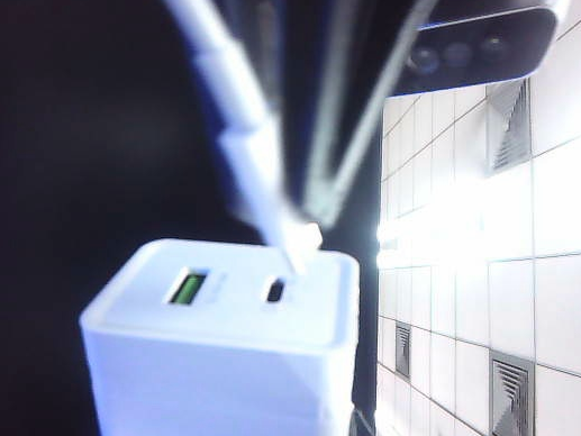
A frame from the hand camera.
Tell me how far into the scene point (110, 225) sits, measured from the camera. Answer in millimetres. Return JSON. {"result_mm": 365}
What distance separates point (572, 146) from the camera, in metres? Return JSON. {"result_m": 2.637}
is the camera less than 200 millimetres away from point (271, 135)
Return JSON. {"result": true}
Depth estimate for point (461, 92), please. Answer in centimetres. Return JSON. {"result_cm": 386.1}
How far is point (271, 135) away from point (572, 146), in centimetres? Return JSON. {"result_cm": 295.1}
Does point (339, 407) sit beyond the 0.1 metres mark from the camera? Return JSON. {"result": false}
